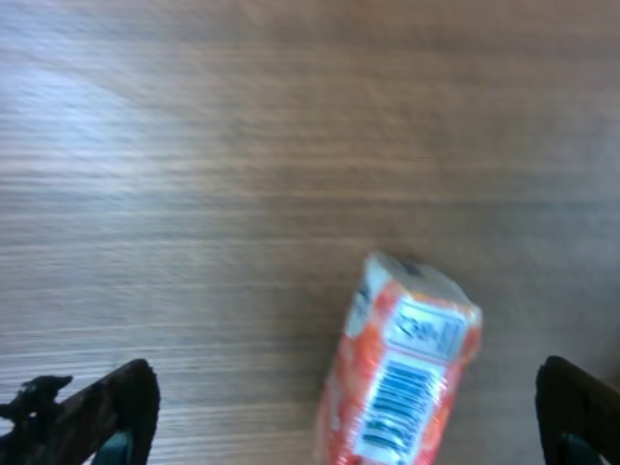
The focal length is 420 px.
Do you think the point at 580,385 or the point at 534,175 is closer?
the point at 580,385

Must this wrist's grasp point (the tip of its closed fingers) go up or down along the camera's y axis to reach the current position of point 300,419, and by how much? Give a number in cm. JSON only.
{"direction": "down", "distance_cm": 4.0}

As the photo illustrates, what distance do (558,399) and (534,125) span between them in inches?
4.11

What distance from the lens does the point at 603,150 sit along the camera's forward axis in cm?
14.7

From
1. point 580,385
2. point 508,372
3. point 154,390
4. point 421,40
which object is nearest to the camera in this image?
point 580,385

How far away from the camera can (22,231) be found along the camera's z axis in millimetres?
154

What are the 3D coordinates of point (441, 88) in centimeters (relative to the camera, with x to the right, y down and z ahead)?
(4.7, -5.1, 14.5)

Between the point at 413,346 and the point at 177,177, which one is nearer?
the point at 413,346

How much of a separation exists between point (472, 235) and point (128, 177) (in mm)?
125

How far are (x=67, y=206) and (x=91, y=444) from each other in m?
0.100

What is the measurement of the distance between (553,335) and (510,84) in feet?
0.326

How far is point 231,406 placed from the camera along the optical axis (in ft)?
0.541

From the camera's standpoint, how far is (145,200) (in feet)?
0.499

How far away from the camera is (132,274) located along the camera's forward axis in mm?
156

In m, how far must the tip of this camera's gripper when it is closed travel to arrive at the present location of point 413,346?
0.021

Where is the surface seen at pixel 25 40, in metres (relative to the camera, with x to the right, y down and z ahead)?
(-0.091, -0.062, 0.144)

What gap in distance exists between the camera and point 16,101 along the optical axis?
0.147 m

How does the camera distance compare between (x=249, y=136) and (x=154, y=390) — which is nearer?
(x=154, y=390)

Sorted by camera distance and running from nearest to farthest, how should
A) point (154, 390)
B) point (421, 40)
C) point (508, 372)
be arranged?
point (154, 390)
point (421, 40)
point (508, 372)

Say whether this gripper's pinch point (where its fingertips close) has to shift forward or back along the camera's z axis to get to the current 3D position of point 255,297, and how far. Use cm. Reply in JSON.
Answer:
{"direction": "forward", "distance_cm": 6.3}

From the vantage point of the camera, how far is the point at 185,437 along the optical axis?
0.167 meters

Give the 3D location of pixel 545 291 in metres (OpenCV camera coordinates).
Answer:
(0.093, 0.023, 0.157)

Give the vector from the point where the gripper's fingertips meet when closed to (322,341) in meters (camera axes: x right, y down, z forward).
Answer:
(-0.003, 0.008, 0.065)

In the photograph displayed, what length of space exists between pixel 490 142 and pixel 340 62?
0.061 m

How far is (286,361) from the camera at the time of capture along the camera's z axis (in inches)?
6.36

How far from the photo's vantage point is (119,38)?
14.3cm

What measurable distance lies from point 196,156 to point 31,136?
54mm
